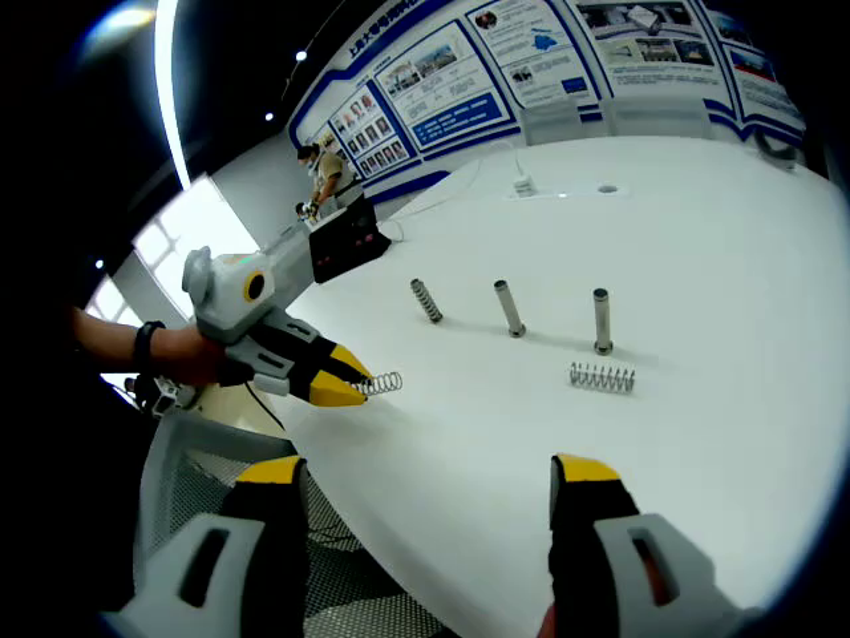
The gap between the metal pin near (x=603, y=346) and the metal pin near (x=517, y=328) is 3 in.
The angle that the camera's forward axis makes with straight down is 57°.
